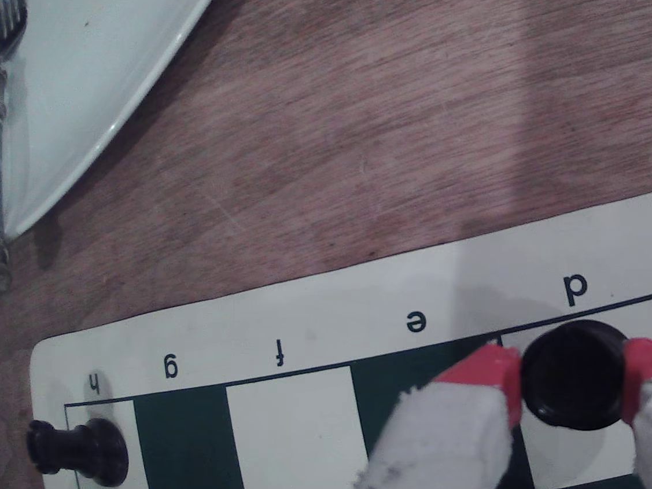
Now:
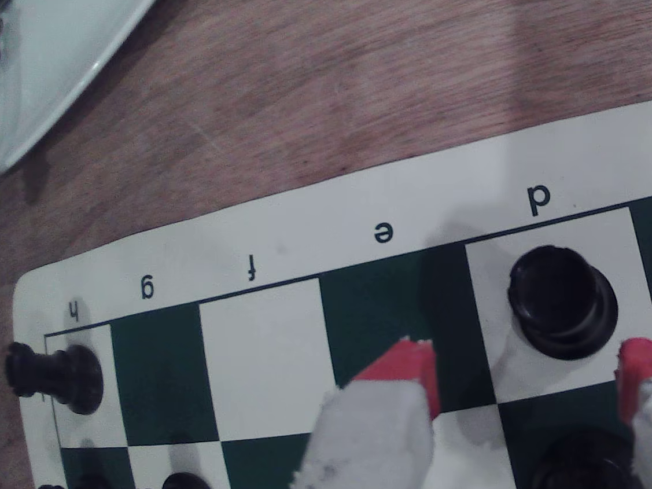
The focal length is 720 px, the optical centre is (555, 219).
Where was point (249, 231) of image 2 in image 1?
[275, 315]
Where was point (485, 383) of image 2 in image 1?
[524, 472]
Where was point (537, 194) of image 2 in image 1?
[573, 283]
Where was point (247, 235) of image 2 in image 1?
[274, 319]
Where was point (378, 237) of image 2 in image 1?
[411, 326]
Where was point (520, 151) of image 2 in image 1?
[555, 238]
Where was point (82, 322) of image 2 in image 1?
[103, 395]
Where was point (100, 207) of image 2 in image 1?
[117, 279]
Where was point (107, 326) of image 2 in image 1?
[130, 401]
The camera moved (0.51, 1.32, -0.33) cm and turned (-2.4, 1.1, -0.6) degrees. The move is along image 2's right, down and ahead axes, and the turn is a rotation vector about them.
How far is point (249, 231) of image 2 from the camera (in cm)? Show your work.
In image 1: (275, 315)
Lens distortion: too large to triangulate
Depth by eye ≈ 16.7 cm
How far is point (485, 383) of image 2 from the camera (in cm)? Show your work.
In image 1: (524, 472)
Lens distortion: too large to triangulate
Depth by eye ≈ 15.3 cm
